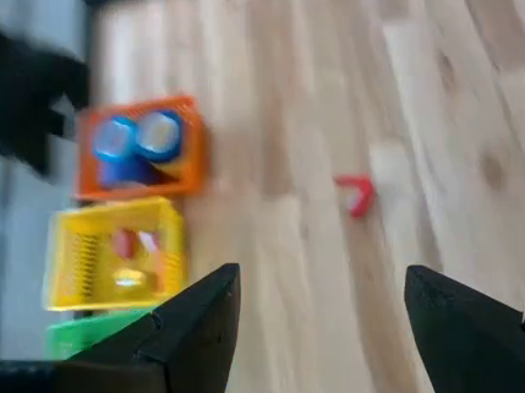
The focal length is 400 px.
gripper lateral delta to the small red stapler = Right by 2.5 in.
remaining fingertip advance to the small red stapler = 11.2 in.
